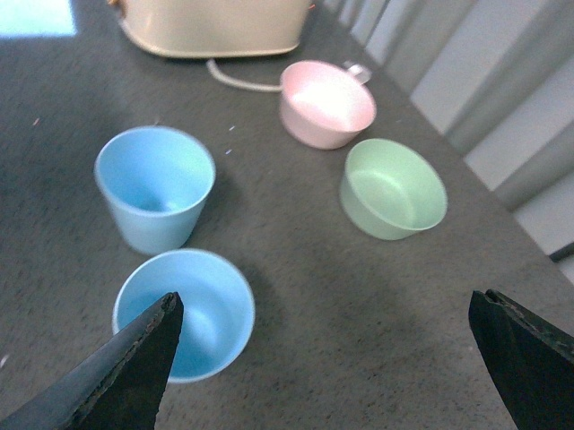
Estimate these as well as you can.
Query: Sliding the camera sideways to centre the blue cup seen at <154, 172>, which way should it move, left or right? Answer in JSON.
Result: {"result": "left"}
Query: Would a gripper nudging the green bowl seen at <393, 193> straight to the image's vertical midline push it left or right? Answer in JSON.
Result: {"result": "left"}
